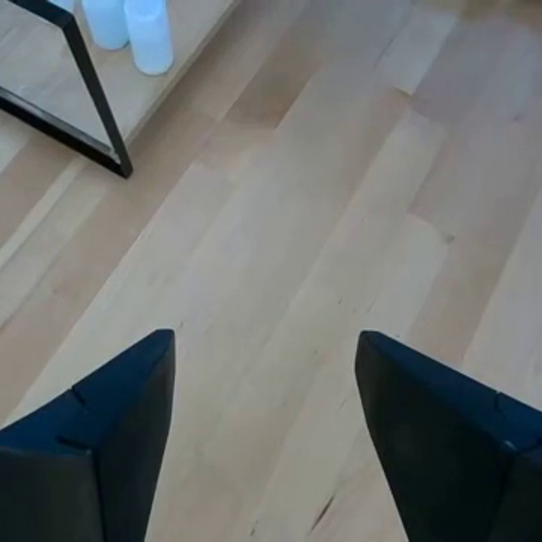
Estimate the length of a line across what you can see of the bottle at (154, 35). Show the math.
Physical span ≈ 3.1 cm
Edges: (131, 39), (170, 33)
Span in the image = sqrt((170 - 131)^2 + (39 - 33)^2) = 39 px
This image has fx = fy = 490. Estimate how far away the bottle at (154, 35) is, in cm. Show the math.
Distance = focal length * physical span / span in the image = 490 * 3.1 / 39 = 38.9 cm
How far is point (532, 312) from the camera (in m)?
0.40
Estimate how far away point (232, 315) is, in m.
0.40
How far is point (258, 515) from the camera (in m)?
0.35
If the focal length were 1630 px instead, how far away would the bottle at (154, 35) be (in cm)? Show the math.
Distance = focal length * physical span / span in the image = 1630 * 3.1 / 39 = 129.6 cm
